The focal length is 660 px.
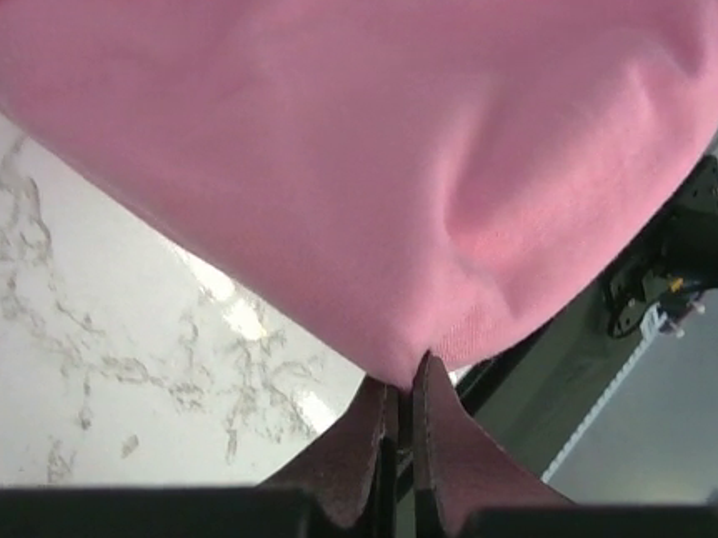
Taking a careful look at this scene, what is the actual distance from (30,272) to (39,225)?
0.063 ft

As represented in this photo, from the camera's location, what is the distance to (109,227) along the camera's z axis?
288 mm

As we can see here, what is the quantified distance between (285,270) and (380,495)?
8.1 centimetres

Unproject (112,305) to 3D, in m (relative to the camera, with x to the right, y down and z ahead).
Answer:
(-0.108, 0.016, 0.295)

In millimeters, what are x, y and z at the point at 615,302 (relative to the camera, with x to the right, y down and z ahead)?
(218, 28, 539)

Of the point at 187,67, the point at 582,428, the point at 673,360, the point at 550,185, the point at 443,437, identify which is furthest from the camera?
the point at 673,360

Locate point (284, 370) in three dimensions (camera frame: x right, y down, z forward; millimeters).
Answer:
(-40, 55, 357)

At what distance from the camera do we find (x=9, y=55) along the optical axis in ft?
0.674

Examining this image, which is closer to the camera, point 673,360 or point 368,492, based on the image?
point 368,492

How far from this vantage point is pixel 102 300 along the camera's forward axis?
0.292m

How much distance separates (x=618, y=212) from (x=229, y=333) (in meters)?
0.221

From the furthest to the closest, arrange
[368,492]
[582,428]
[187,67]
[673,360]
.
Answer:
[673,360], [582,428], [187,67], [368,492]

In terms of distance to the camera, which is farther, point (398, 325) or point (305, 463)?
point (398, 325)

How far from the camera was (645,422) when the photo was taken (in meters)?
0.631

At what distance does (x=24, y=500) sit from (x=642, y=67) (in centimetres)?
16.7

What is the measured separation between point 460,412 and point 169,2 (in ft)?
0.545

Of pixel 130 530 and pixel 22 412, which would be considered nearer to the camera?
pixel 130 530

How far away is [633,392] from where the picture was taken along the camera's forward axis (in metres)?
0.604

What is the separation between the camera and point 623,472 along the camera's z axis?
2.039 ft

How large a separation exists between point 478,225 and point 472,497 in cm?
8.5

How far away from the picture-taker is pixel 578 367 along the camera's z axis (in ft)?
1.745

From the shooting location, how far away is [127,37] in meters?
0.205

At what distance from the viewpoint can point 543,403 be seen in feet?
1.674
